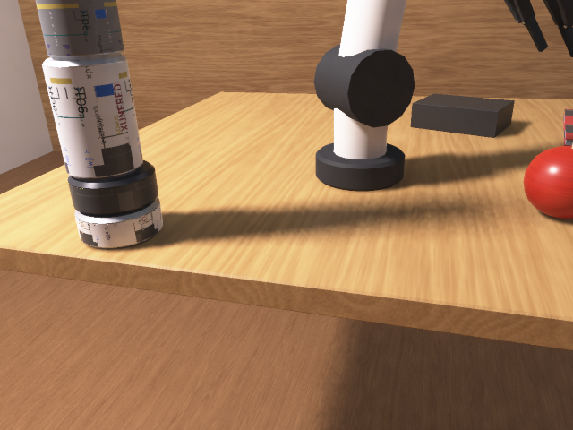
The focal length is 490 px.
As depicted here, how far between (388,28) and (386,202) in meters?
0.199

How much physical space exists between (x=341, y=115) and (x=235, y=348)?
47.65 inches

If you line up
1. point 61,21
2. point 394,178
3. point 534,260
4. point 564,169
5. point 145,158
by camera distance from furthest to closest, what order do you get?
point 145,158
point 394,178
point 564,169
point 534,260
point 61,21

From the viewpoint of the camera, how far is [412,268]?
1.429ft

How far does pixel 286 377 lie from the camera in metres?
1.507

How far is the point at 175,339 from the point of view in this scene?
1690 millimetres

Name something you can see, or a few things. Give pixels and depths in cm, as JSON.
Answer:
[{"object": "box", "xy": [462, 115], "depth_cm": 82.4}, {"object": "can", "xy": [94, 116], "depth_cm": 43.8}]

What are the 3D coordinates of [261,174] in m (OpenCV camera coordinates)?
(-0.034, -0.057, 0.678)

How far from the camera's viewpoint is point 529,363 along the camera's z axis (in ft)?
5.027

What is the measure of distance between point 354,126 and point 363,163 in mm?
47

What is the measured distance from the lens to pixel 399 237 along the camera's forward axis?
490mm

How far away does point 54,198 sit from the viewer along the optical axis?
618 mm

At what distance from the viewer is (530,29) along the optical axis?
70.6 cm

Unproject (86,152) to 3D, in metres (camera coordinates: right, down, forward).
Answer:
(-0.185, -0.058, 0.450)

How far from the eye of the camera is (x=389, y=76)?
0.563 metres

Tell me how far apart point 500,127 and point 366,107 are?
0.368 metres

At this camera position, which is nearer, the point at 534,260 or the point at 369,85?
the point at 534,260

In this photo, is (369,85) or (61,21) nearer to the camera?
(61,21)
